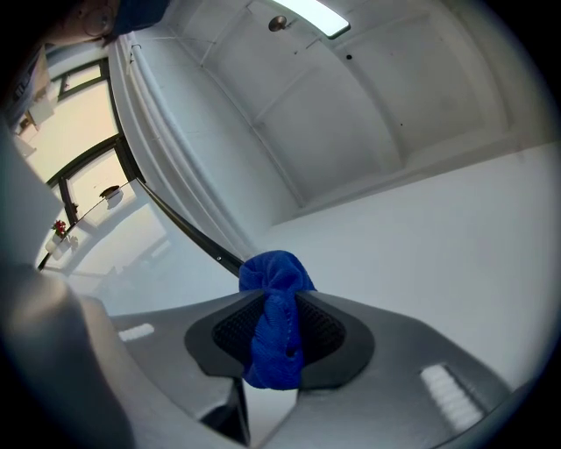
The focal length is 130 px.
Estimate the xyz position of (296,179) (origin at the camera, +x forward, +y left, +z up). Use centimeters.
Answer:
(172.2, -20.5, 58.9)

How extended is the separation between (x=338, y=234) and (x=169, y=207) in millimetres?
657

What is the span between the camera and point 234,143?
130.0 cm

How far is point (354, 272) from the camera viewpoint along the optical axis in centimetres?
38.7

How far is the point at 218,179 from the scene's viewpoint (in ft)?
3.64

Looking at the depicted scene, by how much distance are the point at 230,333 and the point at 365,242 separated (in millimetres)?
538

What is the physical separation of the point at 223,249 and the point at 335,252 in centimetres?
46.7

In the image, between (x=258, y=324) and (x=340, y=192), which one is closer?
(x=258, y=324)

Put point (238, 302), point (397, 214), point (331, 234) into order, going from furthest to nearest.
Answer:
1. point (331, 234)
2. point (397, 214)
3. point (238, 302)

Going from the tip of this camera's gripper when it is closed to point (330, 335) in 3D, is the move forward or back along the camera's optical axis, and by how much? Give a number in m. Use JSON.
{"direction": "back", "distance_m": 0.047}

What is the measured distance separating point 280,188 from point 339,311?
5.414 feet

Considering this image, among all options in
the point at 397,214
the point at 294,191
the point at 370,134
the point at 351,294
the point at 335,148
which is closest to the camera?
the point at 351,294

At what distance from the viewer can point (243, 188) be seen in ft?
4.17

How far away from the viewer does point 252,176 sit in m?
1.39

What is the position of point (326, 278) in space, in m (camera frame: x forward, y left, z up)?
(0.435, -0.159, -0.195)

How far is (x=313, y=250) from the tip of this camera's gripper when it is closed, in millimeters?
547

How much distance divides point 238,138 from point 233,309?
171.9cm

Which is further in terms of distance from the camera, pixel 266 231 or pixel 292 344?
pixel 266 231

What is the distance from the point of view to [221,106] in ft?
4.01

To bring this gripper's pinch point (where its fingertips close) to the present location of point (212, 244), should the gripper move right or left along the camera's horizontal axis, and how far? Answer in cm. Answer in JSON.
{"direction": "left", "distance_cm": 9.9}

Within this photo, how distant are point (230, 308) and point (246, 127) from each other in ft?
6.36

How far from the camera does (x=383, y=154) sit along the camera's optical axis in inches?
41.60

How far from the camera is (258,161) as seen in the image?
4.892 ft

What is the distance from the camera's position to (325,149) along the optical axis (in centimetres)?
134.1

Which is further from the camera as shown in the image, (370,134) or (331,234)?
(370,134)

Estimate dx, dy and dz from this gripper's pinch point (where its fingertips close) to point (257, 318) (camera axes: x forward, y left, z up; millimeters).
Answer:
(-14, 12, -24)

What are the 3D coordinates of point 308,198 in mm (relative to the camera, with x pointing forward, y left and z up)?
(1778, -378, 338)
